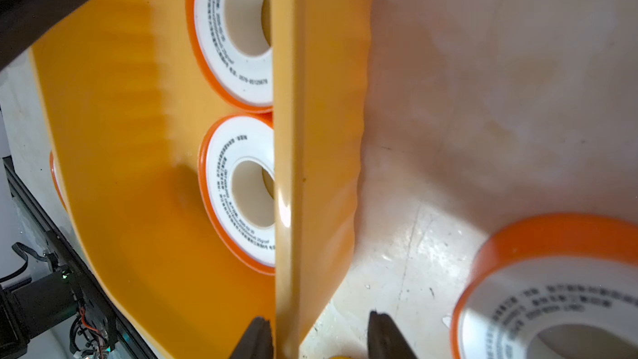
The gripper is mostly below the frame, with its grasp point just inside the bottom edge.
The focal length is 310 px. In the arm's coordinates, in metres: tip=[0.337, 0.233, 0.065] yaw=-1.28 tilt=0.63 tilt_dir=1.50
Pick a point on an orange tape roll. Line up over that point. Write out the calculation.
Orange tape roll: at (235, 173)
Where the gripper would land: (388, 254)
Offset right in the image ≈ -0.073 m
Offset up in the image ≈ 0.028 m
Image right, in the arm's axes = (cos(yaw), sin(yaw)) = (cos(-1.28), sin(-1.28)) = (0.287, -0.958)
Image up, in the arm's axes = (-sin(yaw), cos(yaw)) = (0.958, 0.287)
Move = offset right * image right + offset up * image up = -0.073 * (0.287, -0.958) + 0.028 * (0.958, 0.287) = (0.006, 0.078) m
Target = tip + move = (0.337, 0.233) + (0.006, 0.078) = (0.343, 0.311) m
Distance to move = sqrt(0.006^2 + 0.078^2) = 0.078 m
Lined up to begin with (within 0.02 m)? 0.078 >= 0.02, so no
